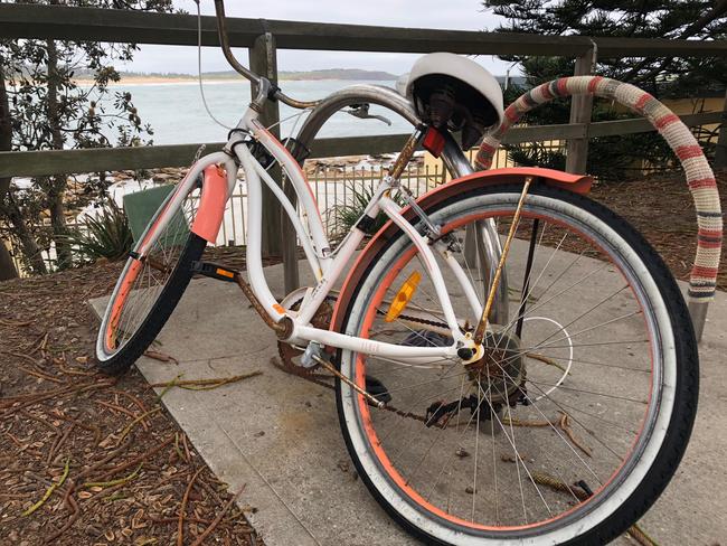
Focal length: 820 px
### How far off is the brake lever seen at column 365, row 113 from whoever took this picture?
Approximately 174.3 cm.

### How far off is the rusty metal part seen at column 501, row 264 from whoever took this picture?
Approximately 144.0 cm.

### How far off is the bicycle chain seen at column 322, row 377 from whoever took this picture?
Approximately 189.9 cm.

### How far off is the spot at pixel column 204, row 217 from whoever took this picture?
Approximately 178.9 cm.

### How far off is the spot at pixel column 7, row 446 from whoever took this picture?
Approximately 174.7 cm.

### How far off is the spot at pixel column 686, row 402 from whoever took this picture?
Approximately 128.9 cm.

